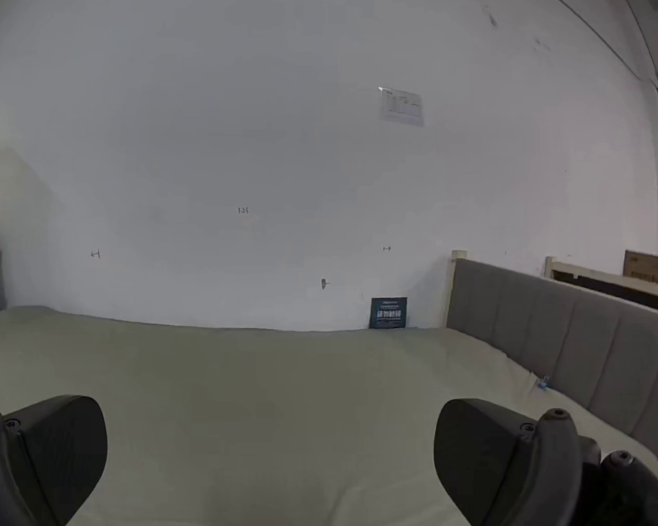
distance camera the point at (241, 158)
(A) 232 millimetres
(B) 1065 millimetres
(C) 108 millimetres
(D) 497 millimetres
B
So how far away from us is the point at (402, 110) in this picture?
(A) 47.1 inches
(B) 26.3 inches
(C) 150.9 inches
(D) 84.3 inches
A
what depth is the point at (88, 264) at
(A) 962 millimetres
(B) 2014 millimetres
A
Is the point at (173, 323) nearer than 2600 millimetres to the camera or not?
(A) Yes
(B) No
A
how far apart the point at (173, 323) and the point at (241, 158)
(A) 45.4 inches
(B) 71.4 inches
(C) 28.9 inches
C
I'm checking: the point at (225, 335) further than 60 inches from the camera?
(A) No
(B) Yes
A
